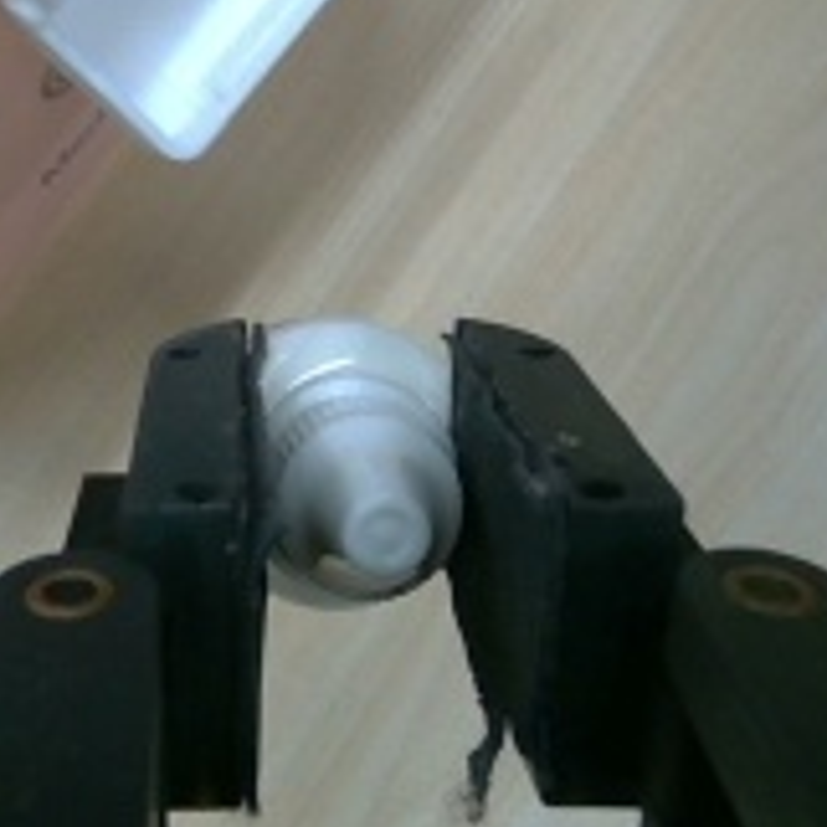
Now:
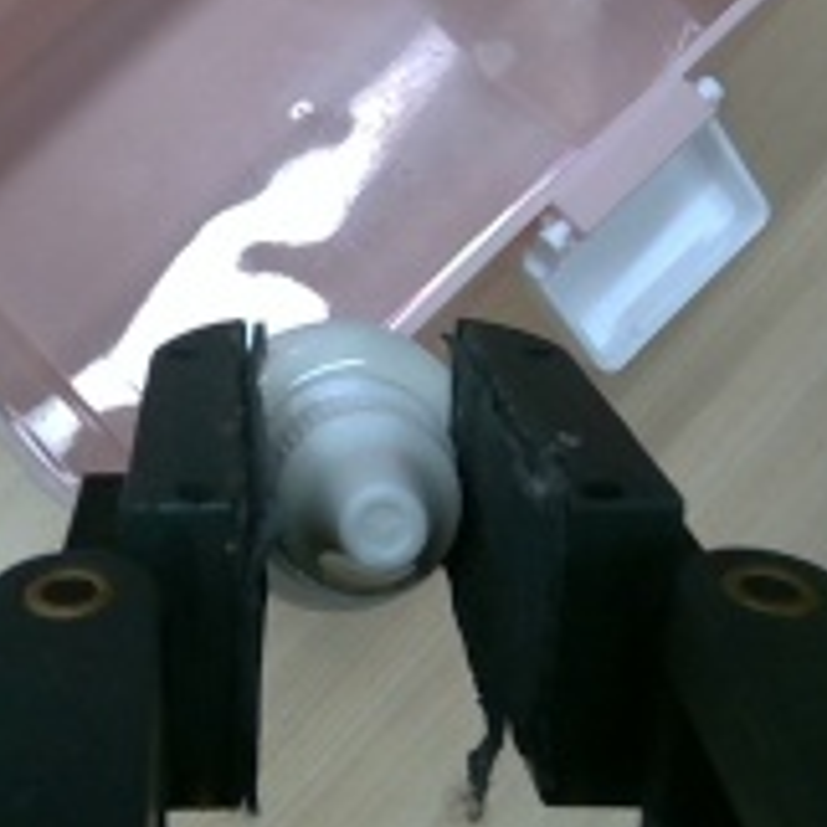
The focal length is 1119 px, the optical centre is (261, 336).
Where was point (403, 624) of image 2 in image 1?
hidden
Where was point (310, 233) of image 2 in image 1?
out of view
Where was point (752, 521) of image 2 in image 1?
hidden
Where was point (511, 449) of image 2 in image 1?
on the gripper
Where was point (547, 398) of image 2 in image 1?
on the gripper
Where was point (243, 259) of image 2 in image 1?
out of view
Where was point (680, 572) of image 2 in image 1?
on the gripper
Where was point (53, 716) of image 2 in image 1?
on the gripper
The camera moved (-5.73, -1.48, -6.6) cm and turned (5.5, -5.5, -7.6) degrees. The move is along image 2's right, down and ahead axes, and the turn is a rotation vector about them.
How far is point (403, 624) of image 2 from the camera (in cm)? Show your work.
In image 1: hidden, so can't triangulate
Depth by eye ≈ 29.6 cm
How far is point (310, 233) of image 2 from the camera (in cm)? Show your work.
In image 1: out of view, so can't triangulate
Depth by eye ≈ 31.8 cm
